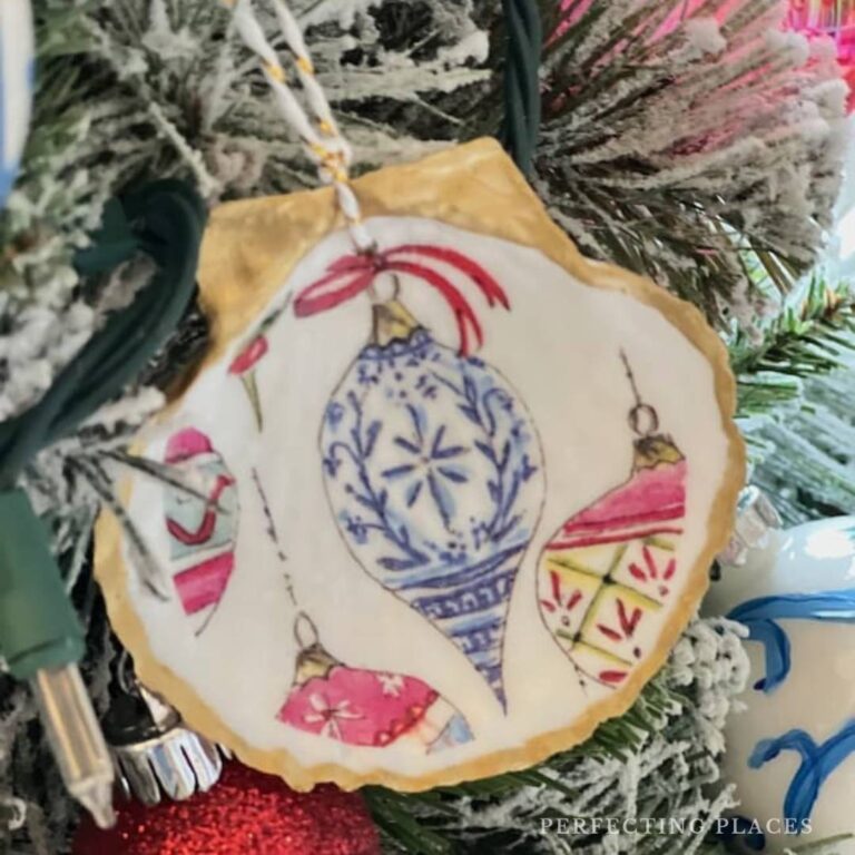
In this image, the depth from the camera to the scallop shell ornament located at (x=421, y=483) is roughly 24.8 centimeters.
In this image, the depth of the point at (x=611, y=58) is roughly 26.4 centimeters.
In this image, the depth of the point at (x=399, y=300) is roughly 23.4 centimeters.
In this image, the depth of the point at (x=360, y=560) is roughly 24.7 centimeters.
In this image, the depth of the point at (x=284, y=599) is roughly 24.5 centimeters.
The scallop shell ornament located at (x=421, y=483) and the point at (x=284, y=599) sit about 2.4 centimeters from each other.
